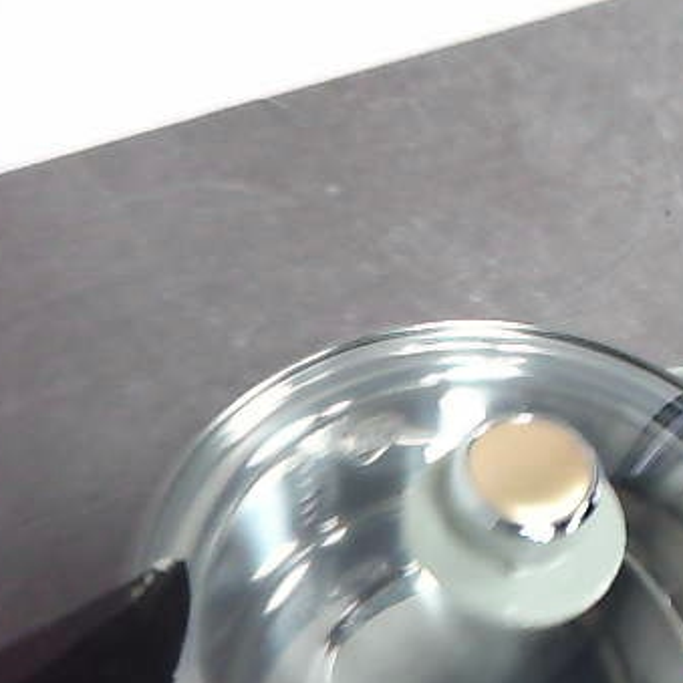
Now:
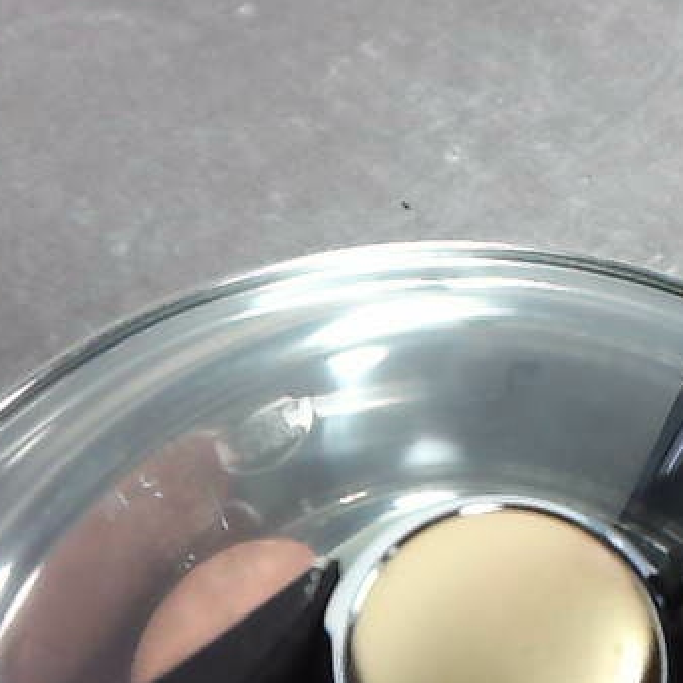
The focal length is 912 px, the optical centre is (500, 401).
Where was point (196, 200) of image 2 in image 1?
[294, 314]
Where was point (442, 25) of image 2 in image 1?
[471, 209]
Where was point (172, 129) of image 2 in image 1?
[278, 266]
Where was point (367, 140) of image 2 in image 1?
[415, 282]
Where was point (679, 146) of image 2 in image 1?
[636, 301]
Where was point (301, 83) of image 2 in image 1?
[369, 241]
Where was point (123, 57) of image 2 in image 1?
[244, 215]
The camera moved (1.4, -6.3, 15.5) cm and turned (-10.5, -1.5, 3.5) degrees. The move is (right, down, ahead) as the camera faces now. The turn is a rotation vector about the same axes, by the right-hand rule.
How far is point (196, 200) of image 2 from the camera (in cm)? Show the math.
Match in image 1: (294, 314)
Lens distortion: small
Corrected for the turn = (294, 314) rotated by (10.5, 1.5, -3.5) degrees = (302, 154)
Shift in x = 302 - 196 = 106 px
Pixels from centre = 302 - 500 = -198 px
Depth = (focal length * move right - pixels from centre * move ahead) / shift = (912 * 1.4 - (-198) * 15.5) / 106 = (1276.8 - (-3069)) / 106 = 4345.8 / 106 = 41.0 cm
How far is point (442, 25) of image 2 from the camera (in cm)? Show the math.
Match in image 1: (471, 209)
Lens distortion: small
Corrected for the turn = (471, 209) rotated by (10.5, 1.5, -3.5) degrees = (476, 27)
Shift in x = 476 - 442 = 34 px
Pixels from centre = 476 - 500 = -24 px
Depth = (focal length * move right - pixels from centre * move ahead) / shift = (912 * 1.4 - (-24) * 15.5) / 34 = (1276.8 - (-372)) / 34 = 1648.8 / 34 = 48.5 cm
